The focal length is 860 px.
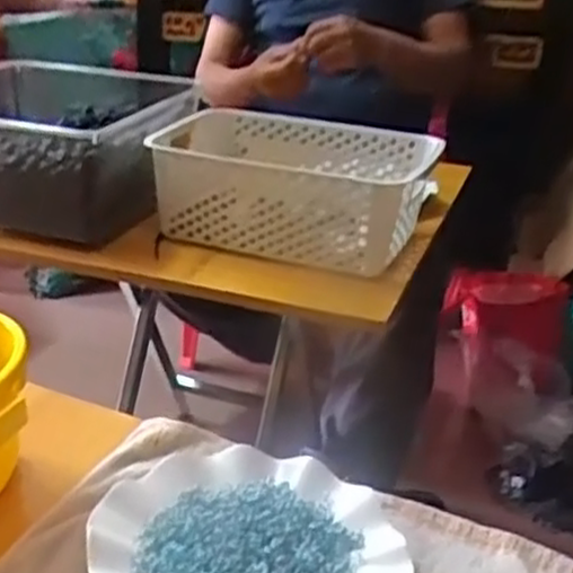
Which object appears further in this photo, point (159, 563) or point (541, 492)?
point (541, 492)

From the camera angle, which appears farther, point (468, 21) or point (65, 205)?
point (468, 21)

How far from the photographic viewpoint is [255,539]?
503 mm

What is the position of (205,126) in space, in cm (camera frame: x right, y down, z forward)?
(-10.7, -20.6, 113.9)

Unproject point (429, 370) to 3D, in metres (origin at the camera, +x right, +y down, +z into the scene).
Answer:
(0.258, 0.156, 1.593)

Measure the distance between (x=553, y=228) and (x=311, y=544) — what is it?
62.50 inches

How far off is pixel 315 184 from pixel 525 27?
1128mm

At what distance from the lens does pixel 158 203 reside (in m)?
0.977

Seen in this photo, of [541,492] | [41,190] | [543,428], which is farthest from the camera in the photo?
[543,428]

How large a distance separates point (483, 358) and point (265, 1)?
814 mm

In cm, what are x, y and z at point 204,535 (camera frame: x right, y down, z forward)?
(-4.9, 14.9, 50.3)

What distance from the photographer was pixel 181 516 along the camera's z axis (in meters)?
0.510

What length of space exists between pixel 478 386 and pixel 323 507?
3.575 feet

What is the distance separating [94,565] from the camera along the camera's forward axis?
47.3 centimetres

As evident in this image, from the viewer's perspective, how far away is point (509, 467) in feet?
4.504

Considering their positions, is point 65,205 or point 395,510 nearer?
point 395,510

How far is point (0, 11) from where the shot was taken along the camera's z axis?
6.418ft

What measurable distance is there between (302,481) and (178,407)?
996mm

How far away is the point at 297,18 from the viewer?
71.82 inches

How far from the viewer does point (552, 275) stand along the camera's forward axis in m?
1.763

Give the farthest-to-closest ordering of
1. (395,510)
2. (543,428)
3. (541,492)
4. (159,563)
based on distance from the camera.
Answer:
(543,428)
(541,492)
(395,510)
(159,563)

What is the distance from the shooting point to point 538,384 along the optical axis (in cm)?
156.0

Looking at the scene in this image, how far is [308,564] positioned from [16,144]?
0.620m
